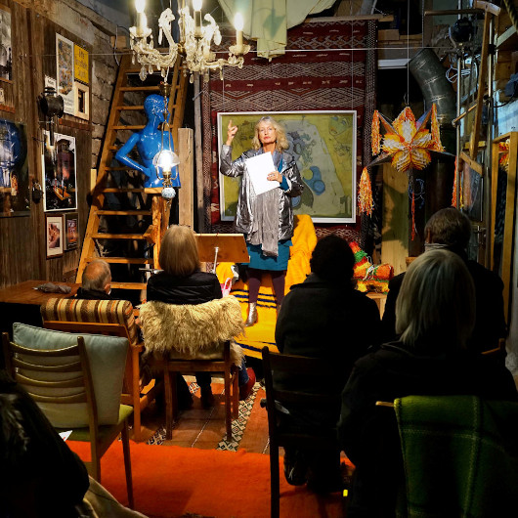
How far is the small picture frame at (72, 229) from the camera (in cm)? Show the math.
Edge pixels: (71, 213), (72, 250)
Real size ≈ 35.9 cm
Size in the image = √((72 − 71)² + (250 − 213)²) = 37 px
Focal length ≈ 560 px
Depth = focal length × real size / size in the image = 560 × 35.9 / 37 = 543.4 cm
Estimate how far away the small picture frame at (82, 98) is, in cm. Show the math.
Edge pixels: (82, 83), (81, 119)
Real size ≈ 35.2 cm
Size in the image = √((82 − 81)² + (119 − 83)²) = 36 px
Depth = focal length × real size / size in the image = 560 × 35.2 / 36 = 547.6 cm
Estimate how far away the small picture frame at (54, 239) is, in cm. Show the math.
Edge pixels: (54, 216), (55, 257)
Real size ≈ 36.6 cm
Size in the image = √((55 − 54)² + (257 − 216)²) = 41 px
Depth = focal length × real size / size in the image = 560 × 36.6 / 41 = 499.9 cm
